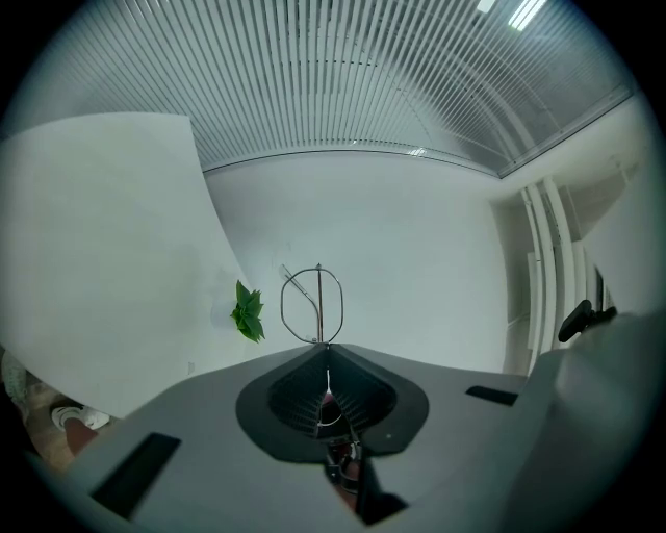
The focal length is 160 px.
depth reading for the plant @ [247, 310]: 40.3 cm
point [347, 288] distance from lens: 76.3 cm
depth at point [377, 329]: 76.8 cm
point [476, 307] depth estimate: 82.2 cm
camera-to-point [433, 283] distance: 80.2 cm
estimated 3D distance, the plant @ [247, 310] to point [347, 289]: 47.5 cm
point [349, 255] observed depth: 76.1 cm
point [251, 172] depth: 55.9 cm
